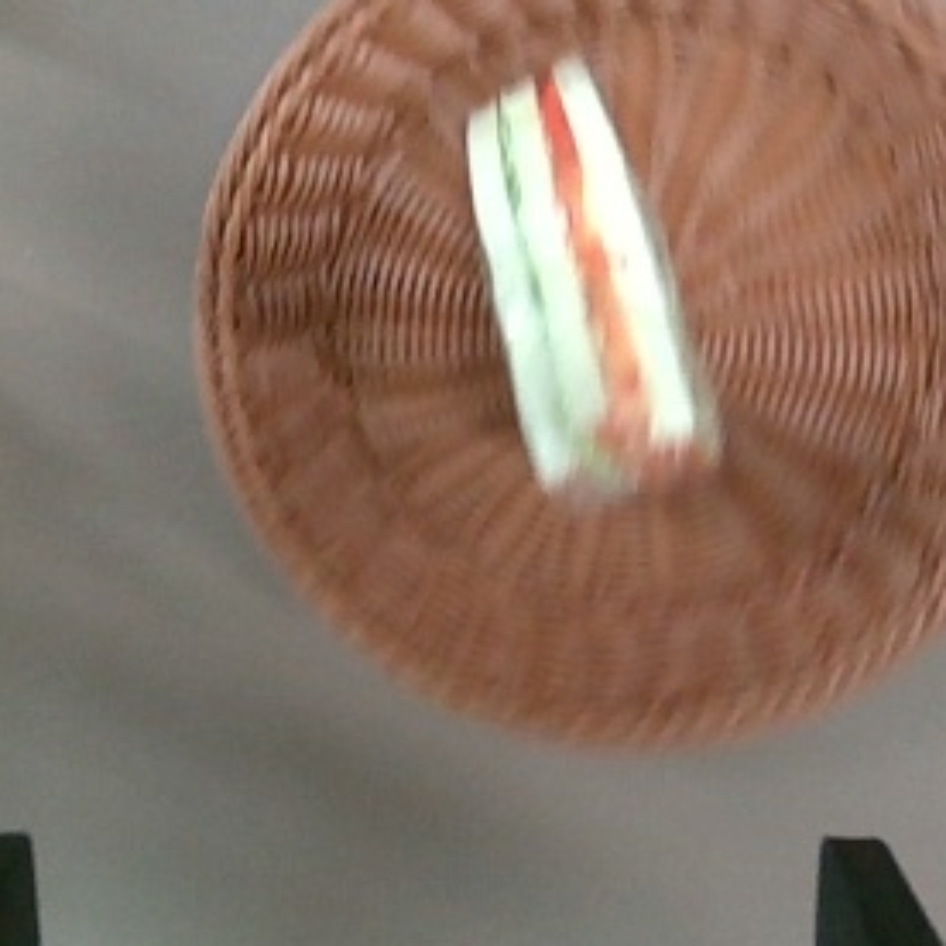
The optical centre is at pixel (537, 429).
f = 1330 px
[request] Assuming the axes x right, y down, z forward, what is the location of the sandwich in centimetres relative to the camera?
[reply] [1.5, -4.6, 39.8]
